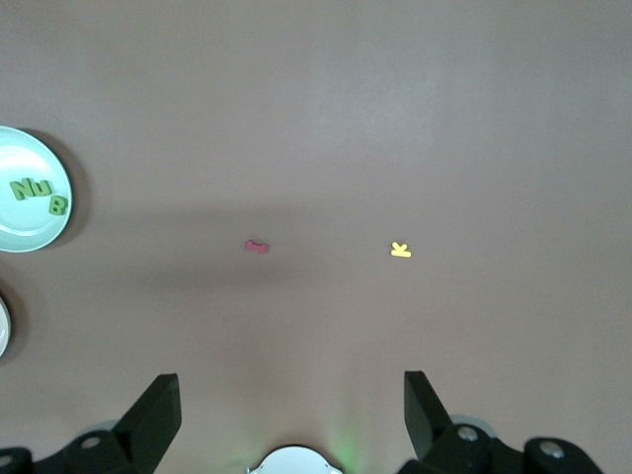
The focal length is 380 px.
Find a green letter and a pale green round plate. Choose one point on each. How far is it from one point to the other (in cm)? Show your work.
Green letter: at (57, 206), depth ≈ 60.1 cm
Pale green round plate: at (36, 193), depth ≈ 60.0 cm
Offset across the image ≈ 4.1 cm
Depth offset = 60.1 − 60.0 = 0.1 cm
Distance = √(offset across the image² + depth offset²) = √(4.1² + 0.1²) = 4.1 cm
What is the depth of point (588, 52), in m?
0.569
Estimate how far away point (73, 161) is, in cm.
60.0
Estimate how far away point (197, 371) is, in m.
0.678
